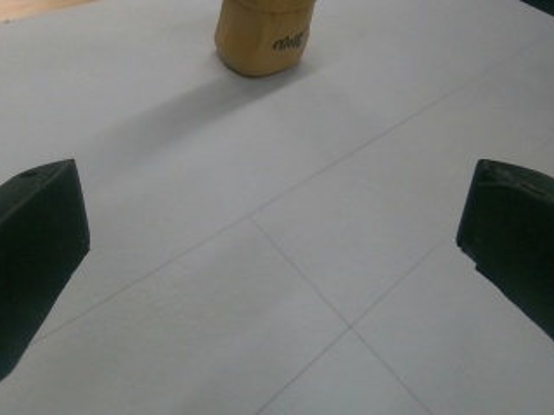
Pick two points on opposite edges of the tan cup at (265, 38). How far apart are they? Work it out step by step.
Real span ≈ 8.1 cm
Edge pixels: (215, 38), (307, 38)
Span in pixels = 307 - 215 = 92 px
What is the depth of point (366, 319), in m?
0.217
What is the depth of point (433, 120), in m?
0.336
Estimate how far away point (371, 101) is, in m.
0.342
